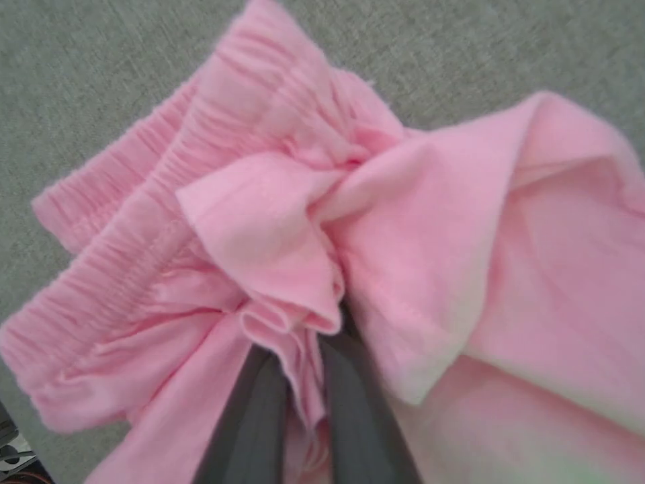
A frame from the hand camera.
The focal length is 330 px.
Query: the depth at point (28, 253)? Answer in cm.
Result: 11.3 cm from the camera.
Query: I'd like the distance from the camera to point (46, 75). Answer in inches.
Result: About 4.2 in from the camera.
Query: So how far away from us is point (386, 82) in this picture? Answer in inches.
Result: Estimated at 4.1 in.
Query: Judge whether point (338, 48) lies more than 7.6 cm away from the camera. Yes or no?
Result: yes
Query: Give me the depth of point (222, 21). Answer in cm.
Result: Looks like 10.2 cm.
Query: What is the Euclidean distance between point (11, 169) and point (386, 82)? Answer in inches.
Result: Close to 5.3 in.
